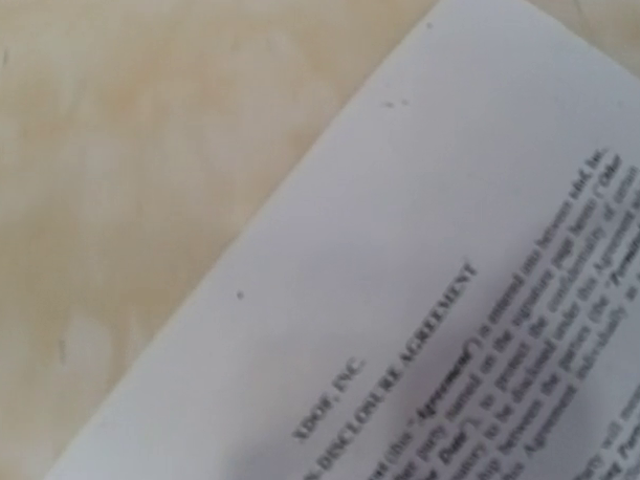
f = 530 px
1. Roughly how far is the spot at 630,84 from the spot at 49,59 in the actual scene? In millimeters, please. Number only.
143
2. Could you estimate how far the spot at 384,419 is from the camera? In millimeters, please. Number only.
98
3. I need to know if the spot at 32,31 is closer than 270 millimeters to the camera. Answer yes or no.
yes
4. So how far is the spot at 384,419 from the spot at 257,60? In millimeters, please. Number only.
83
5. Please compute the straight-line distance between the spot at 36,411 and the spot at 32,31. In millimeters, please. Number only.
96
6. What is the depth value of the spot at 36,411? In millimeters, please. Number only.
102
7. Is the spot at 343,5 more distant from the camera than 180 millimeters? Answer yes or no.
no
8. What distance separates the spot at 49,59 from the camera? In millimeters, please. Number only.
124
